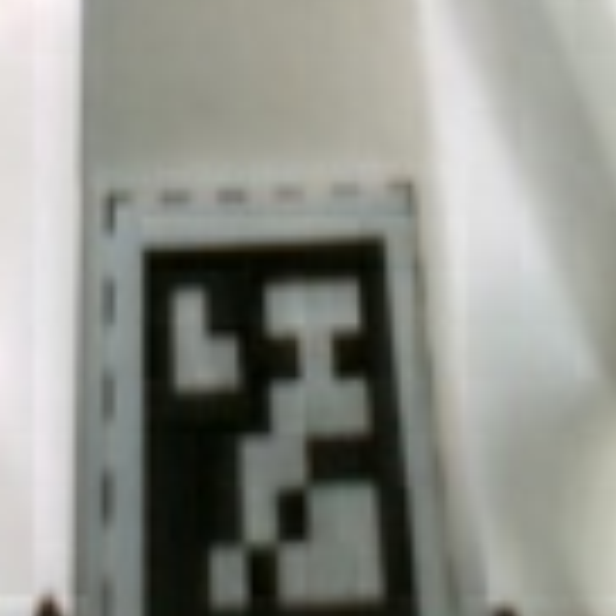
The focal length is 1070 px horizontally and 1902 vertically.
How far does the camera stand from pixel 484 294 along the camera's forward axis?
24.0 cm

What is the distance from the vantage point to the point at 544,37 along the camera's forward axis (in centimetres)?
24.0

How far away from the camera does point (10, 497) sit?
0.218 metres

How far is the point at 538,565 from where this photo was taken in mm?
244

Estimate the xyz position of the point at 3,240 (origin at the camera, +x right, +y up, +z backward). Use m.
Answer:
(-0.062, 0.008, -0.215)

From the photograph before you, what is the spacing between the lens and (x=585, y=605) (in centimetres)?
24.4

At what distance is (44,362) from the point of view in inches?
8.57

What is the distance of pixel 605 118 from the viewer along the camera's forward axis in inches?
9.61

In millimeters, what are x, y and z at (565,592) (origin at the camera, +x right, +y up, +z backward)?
(56, -35, -245)

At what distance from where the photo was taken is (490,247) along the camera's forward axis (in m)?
0.240

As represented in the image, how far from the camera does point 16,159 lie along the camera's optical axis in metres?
0.214

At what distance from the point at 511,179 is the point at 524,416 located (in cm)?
2.9

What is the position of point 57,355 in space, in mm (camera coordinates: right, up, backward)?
(-52, -6, -218)

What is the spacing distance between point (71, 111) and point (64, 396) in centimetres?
3.3
